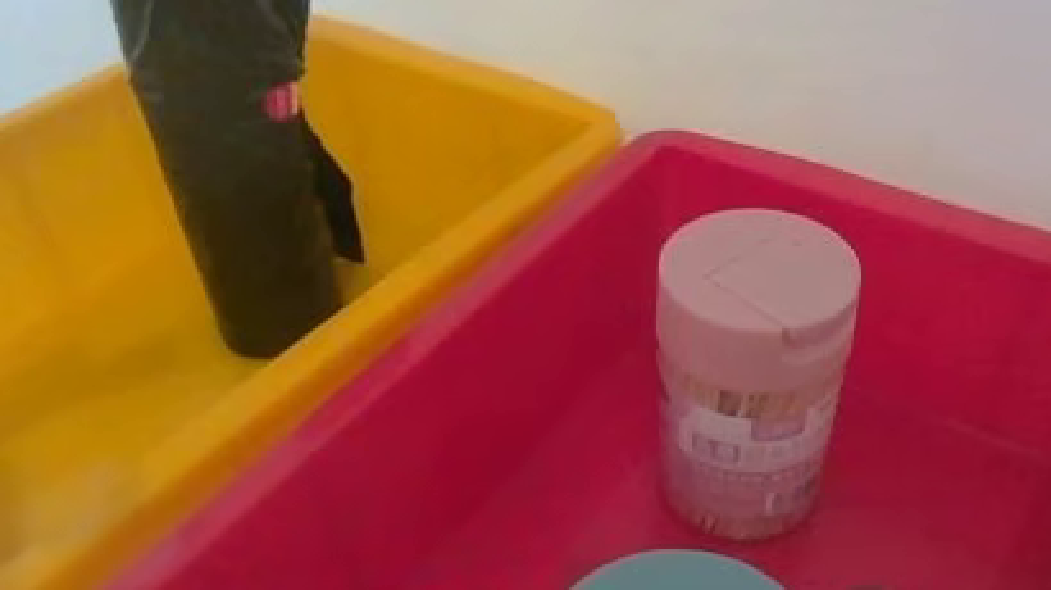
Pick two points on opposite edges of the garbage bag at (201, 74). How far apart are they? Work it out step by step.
Physical size ≈ 4.5 cm
Endpoints: (137, 93), (302, 46)
Size in pixels = √((302 - 137)² + (93 - 46)²) = 172 px
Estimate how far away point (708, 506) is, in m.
0.275
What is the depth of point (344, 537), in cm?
23.9
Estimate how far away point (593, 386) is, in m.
0.322
